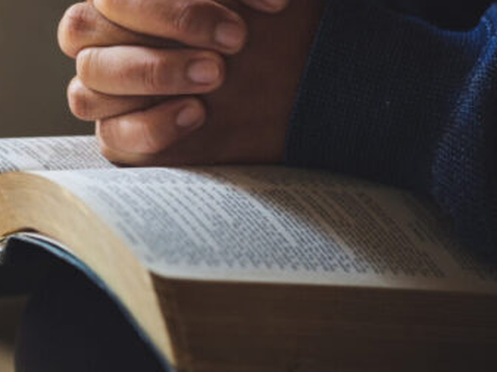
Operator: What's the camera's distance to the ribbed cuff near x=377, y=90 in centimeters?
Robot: Approximately 48.2 centimetres
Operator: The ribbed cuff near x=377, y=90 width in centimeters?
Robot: Approximately 6.6 centimetres
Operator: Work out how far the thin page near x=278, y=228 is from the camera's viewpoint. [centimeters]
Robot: Approximately 42.3 centimetres
